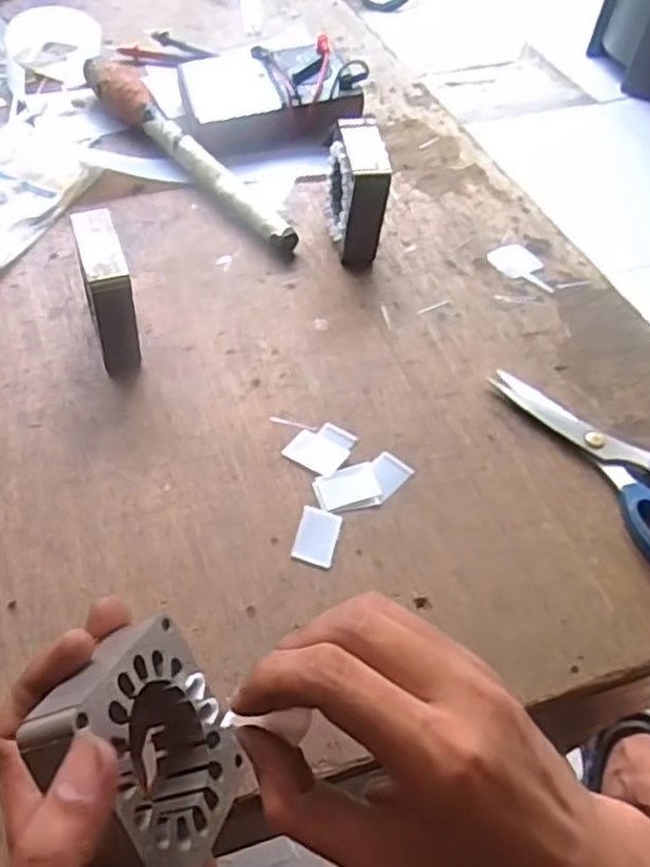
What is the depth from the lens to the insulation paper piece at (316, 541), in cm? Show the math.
Opposite edges: (325, 510), (309, 564)
Actual size across the view: about 3.1 cm
Apparent size = sqrt((325 - 309)^2 + (564 - 510)^2) = 56 px
Focal length: about 720 px
Distance from the camera = focal length * actual size / apparent size = 720 * 3.1 / 56 = 39.9 cm
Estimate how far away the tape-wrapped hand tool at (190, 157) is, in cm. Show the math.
Opposite edges: (88, 58), (290, 259)
Actual size across the view: about 23.6 cm
Apparent size = sqrt((290 - 88)^2 + (259 - 58)^2) = 285 px
Distance from the camera = focal length * actual size / apparent size = 720 * 23.6 / 285 = 59.6 cm
